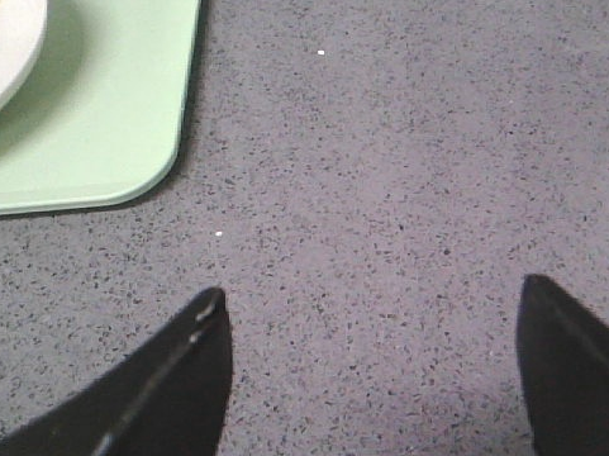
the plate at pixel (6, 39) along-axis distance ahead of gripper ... 320 mm
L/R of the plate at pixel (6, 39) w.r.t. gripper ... left
